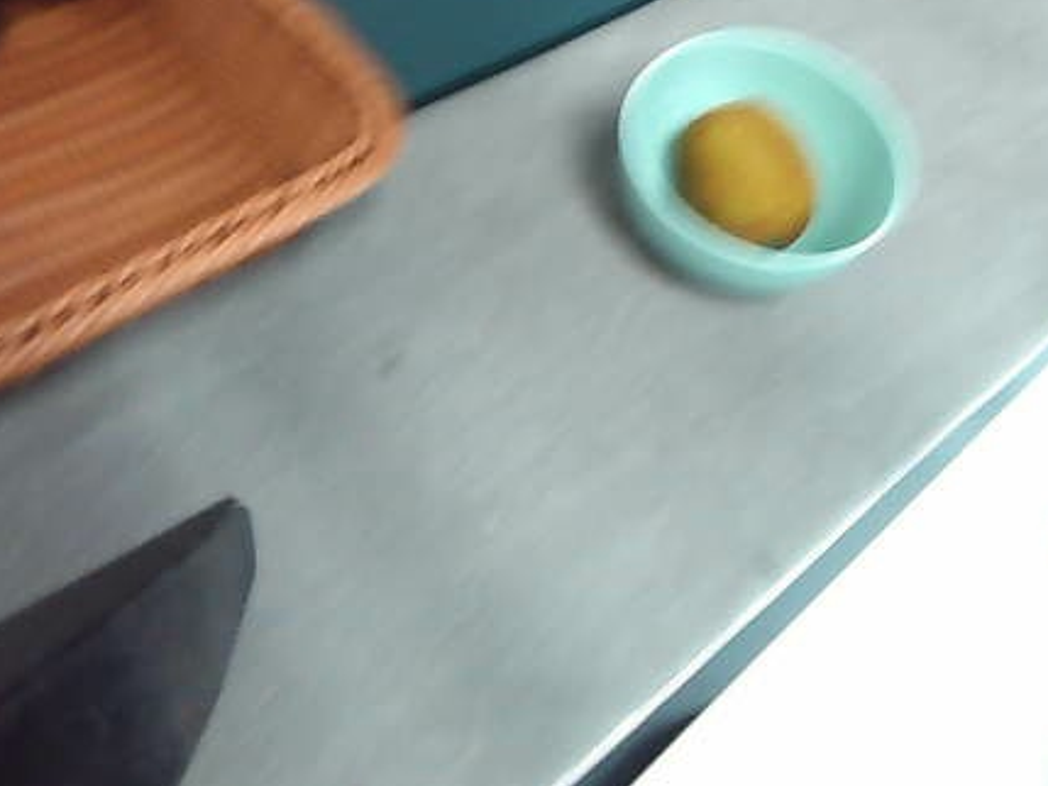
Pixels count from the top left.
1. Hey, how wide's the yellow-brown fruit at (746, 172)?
about 2.2 inches
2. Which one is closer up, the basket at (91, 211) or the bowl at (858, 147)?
the basket
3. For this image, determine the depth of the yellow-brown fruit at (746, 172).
about 17.8 inches
